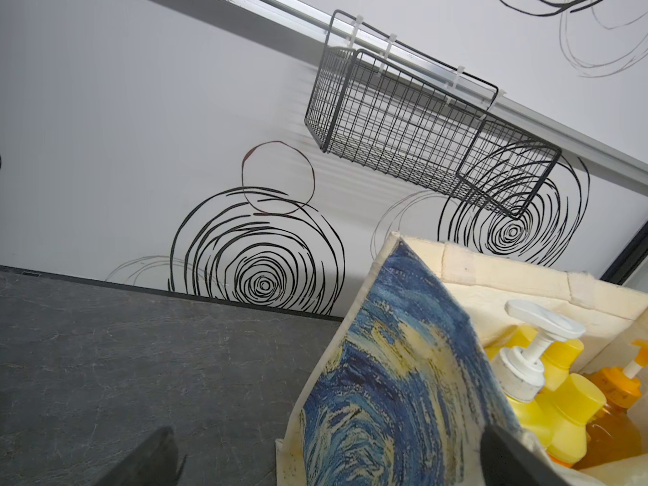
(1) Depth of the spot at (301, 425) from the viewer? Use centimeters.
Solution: 32.4
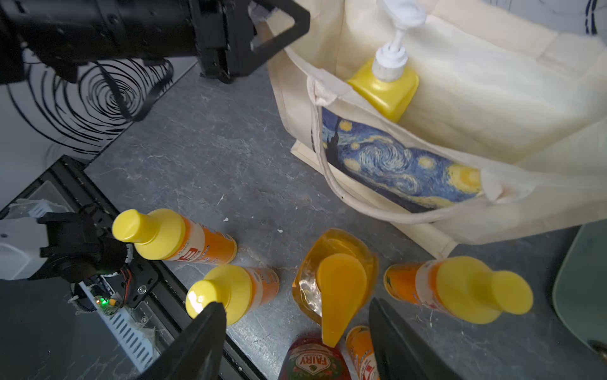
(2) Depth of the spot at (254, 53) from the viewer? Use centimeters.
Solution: 17.7
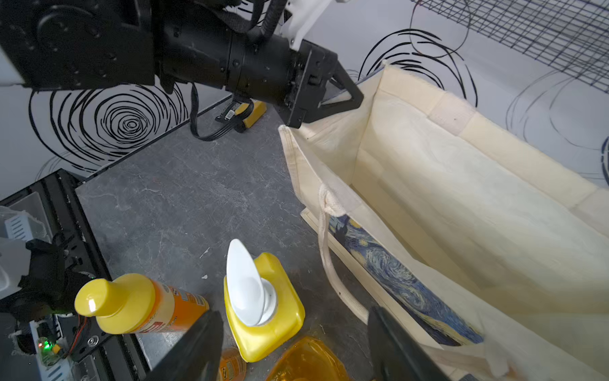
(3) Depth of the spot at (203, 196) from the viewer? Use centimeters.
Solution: 50.5
